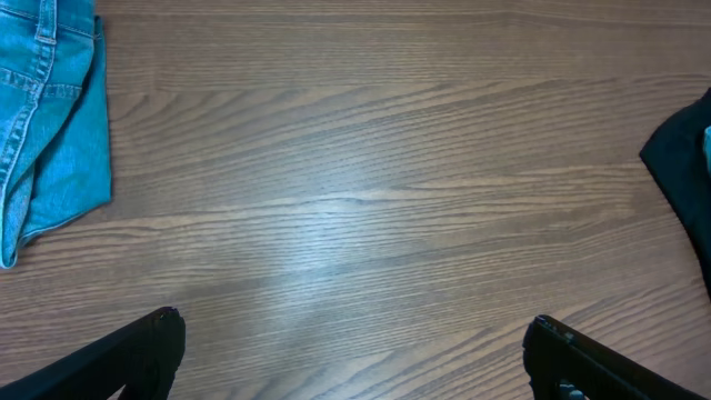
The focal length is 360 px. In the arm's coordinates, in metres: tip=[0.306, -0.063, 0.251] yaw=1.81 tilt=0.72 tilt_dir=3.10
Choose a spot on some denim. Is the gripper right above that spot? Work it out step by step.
Denim: at (56, 165)
Going straight down, the gripper lands at: (289, 297)
Gap right in the picture ≈ -0.205 m
Gap up in the picture ≈ 0.109 m
Picture right, in the arm's axes = (cos(yaw), sin(yaw)) = (cos(1.81), sin(1.81)) = (-0.237, 0.972)
Picture up, in the arm's axes = (-sin(yaw), cos(yaw)) = (-0.972, -0.237)
Move = gap right * picture right + gap up * picture up = -0.205 * (-0.237, 0.972) + 0.109 * (-0.972, -0.237) = (-0.057, -0.225) m
Goal = tip + move = (0.306, -0.063) + (-0.057, -0.225) = (0.249, -0.288) m
Distance to move = sqrt((-0.057)^2 + (-0.225)^2) = 0.232 m
Lined up (within 0.02 m)? 0.232 >= 0.02, so no
